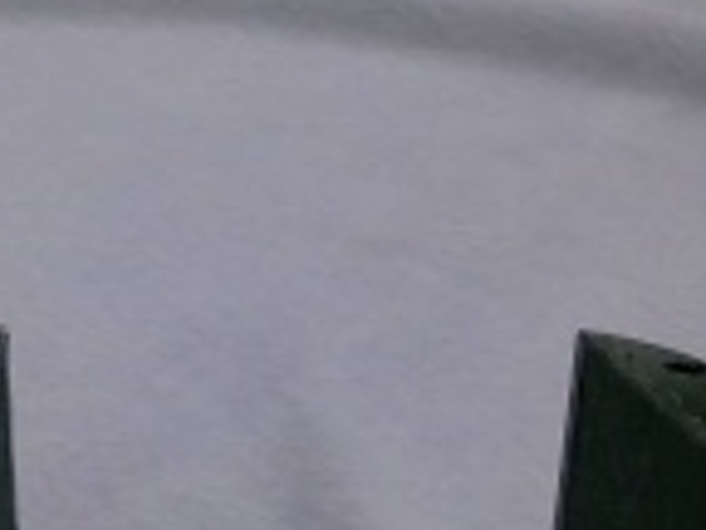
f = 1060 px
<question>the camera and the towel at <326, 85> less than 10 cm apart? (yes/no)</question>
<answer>No</answer>
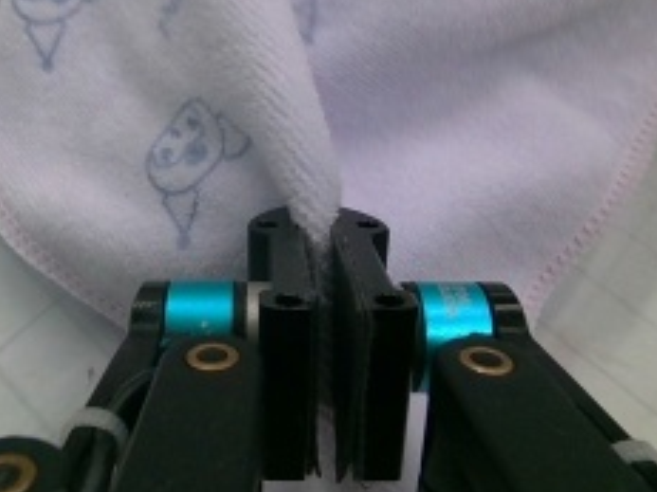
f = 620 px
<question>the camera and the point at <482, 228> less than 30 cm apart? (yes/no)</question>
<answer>Yes</answer>
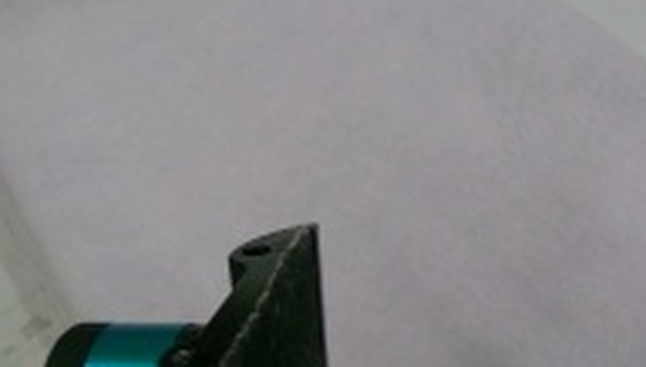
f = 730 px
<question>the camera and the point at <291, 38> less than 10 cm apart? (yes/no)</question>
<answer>No</answer>
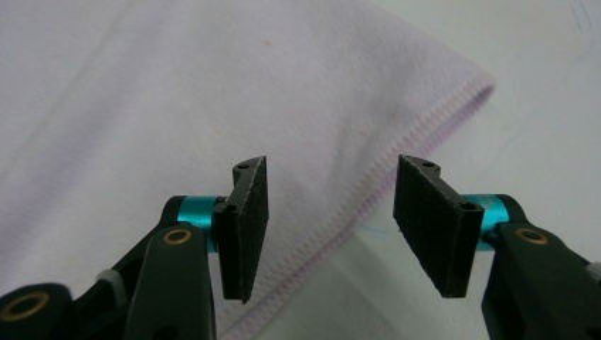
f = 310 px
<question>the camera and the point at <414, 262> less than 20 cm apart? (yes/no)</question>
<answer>Yes</answer>
